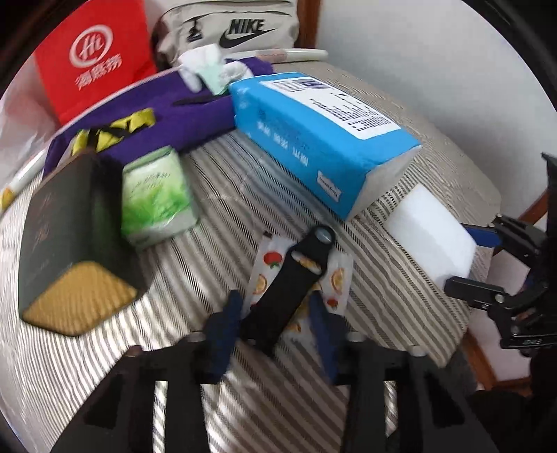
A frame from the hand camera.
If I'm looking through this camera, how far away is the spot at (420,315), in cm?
12.8 centimetres

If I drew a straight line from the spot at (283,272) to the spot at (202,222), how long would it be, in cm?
7.1 centimetres

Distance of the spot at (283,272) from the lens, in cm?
13.5 centimetres

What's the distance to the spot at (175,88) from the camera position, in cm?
25.4 centimetres

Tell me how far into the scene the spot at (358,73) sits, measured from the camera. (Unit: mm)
460 millimetres

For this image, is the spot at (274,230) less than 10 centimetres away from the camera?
no

